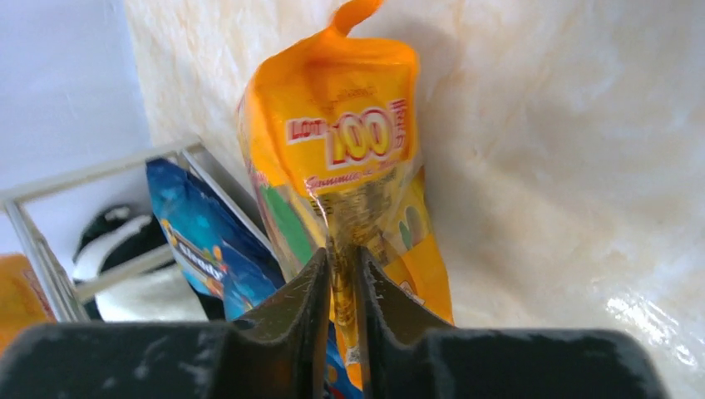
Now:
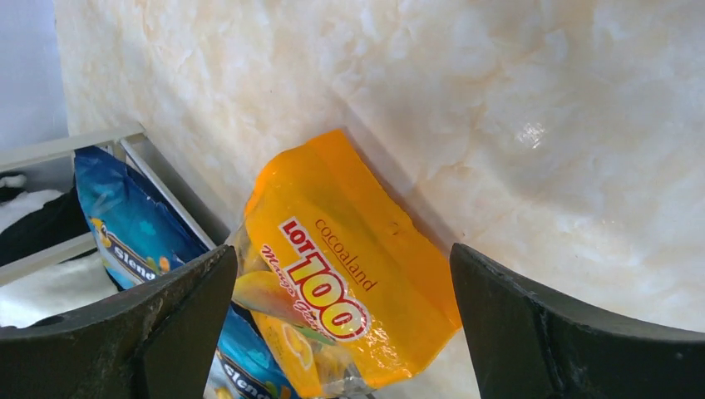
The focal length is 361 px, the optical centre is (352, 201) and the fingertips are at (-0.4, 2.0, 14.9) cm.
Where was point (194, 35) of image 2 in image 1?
[221, 34]
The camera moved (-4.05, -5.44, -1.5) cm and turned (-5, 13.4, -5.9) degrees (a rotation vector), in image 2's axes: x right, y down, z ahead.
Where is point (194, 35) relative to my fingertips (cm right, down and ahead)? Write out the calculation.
Match in image 1: (221, 34)
Lens distortion: small
Corrected for the turn = (221, 34) rotated by (5, -13.4, 5.9) degrees = (128, -50)
Disparity in y = -50 - 35 = -85 px
Pixels from centre = -50 - 201 = -251 px
Depth = (focal length × move down - pixels from centre × move ahead) / disparity = (361 × (-5.44) - (-251) × (-1.5)) / (-85) = (-1963.84 - 376.5) / (-85) = -2340.34 / (-85) = 27.5 cm
Right of the camera ≈ -12.3 cm
Down from the camera ≈ -12.9 cm
Offset = (right, down, depth) - fingertips = (-12.3, -12.9, 27.5) - (-0.4, 2.0, 14.9) = (-11.9, -14.9, 12.6) cm
Between the fingers? no
